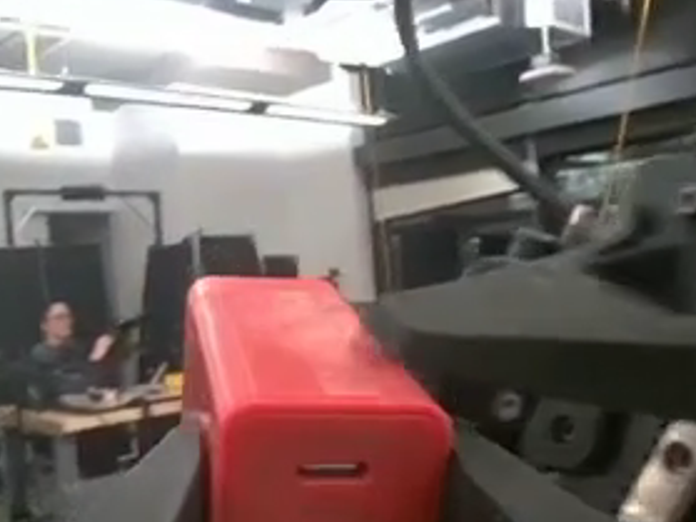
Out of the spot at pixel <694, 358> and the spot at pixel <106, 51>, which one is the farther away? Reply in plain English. Of the two, the spot at pixel <694, 358> and the spot at pixel <106, 51>, the farther is the spot at pixel <106, 51>.
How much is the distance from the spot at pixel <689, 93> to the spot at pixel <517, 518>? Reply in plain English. The Euclidean distance from the spot at pixel <689, 93> to the spot at pixel <517, 518> measures 5.16 m.
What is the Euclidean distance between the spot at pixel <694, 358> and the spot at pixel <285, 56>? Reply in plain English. The distance separating the spot at pixel <694, 358> and the spot at pixel <285, 56> is roughly 5.63 m.
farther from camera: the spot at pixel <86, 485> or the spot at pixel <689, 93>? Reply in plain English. Of the pair the spot at pixel <86, 485> and the spot at pixel <689, 93>, the one farther out is the spot at pixel <689, 93>.
